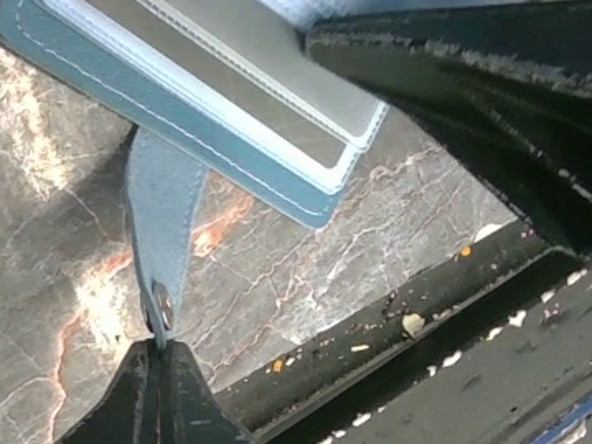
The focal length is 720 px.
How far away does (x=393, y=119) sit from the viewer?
0.708ft

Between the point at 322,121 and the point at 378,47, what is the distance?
31mm

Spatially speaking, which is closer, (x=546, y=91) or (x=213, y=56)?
(x=546, y=91)

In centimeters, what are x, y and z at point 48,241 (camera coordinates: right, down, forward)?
(-5.7, 0.4, 15.8)

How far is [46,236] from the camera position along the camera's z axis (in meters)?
0.157

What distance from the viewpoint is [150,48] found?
0.156 m

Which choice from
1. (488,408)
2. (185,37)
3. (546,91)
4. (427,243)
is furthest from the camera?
(488,408)

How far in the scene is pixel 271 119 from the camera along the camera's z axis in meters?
0.176

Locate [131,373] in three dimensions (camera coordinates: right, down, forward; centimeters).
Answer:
(-2.8, 2.6, 11.9)

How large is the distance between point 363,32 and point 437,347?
0.132 m

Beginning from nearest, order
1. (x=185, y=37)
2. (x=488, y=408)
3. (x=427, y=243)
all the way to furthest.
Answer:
1. (x=185, y=37)
2. (x=427, y=243)
3. (x=488, y=408)

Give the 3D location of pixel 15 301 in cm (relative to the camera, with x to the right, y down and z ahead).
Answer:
(-6.4, 1.8, 15.5)

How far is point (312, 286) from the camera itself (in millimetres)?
210

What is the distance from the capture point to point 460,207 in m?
0.241

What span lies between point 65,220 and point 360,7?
0.281 feet

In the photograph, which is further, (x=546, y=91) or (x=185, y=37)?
(x=185, y=37)

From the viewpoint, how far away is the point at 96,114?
0.525ft

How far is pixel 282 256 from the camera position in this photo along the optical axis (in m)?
0.201

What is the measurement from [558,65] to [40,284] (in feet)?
0.370

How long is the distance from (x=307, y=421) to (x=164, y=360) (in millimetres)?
109

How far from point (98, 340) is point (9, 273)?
0.096 ft

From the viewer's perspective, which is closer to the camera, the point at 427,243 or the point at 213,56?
the point at 213,56

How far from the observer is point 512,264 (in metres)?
0.282
